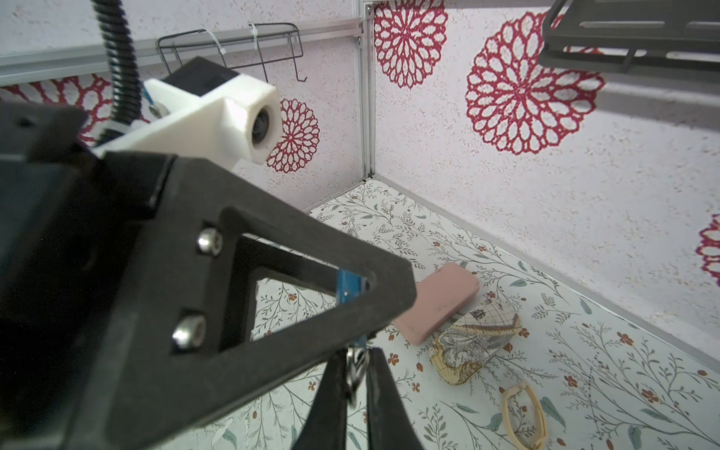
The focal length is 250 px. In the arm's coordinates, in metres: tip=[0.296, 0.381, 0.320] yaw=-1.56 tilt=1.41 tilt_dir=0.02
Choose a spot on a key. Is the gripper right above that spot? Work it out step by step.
Key: at (352, 380)
Spot straight below the gripper: (355, 362)
Offset right in the picture ≈ 0.000 m
Offset up in the picture ≈ -0.010 m
Picture right, in the arm's axes = (cos(yaw), sin(yaw)) = (cos(-1.56), sin(-1.56)) = (0.011, -1.000)
Picture up, in the arm's axes = (-sin(yaw), cos(yaw)) = (1.000, 0.011)
Move = offset right * picture right + offset up * picture up = 0.000 * (0.011, -1.000) + (-0.010) * (1.000, 0.011) = (-0.010, 0.000) m
New position = tip + move = (0.296, 0.381) + (-0.010, 0.000) = (0.286, 0.381) m
Length of the move = sqrt((-0.010)^2 + 0.000^2) = 0.010 m
Lined up (within 0.02 m)? 0.010 < 0.02, so yes
